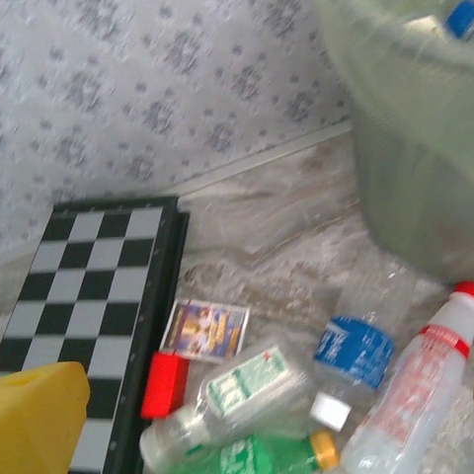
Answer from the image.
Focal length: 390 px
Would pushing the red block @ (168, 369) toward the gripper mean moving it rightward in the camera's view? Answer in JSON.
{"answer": "yes"}

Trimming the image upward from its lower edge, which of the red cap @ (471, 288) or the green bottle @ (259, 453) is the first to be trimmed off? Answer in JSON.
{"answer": "the green bottle"}

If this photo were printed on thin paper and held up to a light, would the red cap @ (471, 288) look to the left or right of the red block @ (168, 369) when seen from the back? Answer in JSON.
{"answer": "left"}

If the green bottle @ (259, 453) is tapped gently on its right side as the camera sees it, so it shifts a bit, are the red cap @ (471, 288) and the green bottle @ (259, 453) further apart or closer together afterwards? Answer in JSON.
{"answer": "further apart"}

